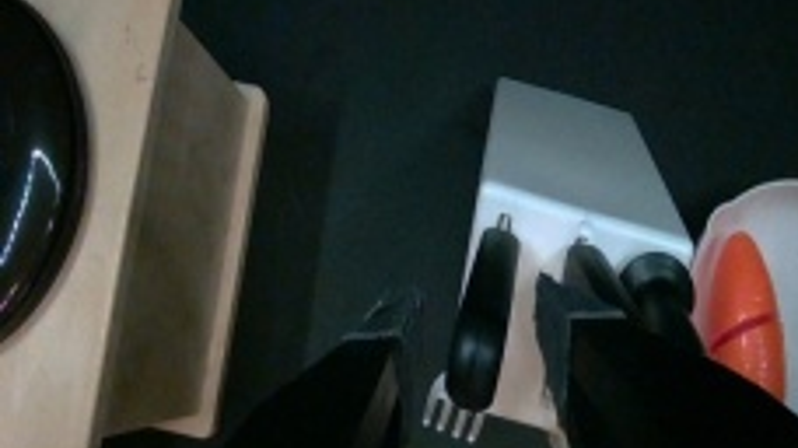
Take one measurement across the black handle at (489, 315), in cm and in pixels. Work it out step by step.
True span: about 1.1 cm
Endpoints: (460, 309), (508, 319)
Span in pixels = sqrt((508 - 460)^2 + (319 - 309)^2) = 49 px
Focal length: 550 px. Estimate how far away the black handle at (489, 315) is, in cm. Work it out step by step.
Depth = focal length * true span / span in pixels = 550 * 1.1 / 49 = 12.3 cm
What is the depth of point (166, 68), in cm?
21.2
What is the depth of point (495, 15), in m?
0.312
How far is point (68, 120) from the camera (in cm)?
19.5
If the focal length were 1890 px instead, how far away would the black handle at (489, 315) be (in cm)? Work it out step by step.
Depth = focal length * true span / span in pixels = 1890 * 1.1 / 49 = 42.4 cm
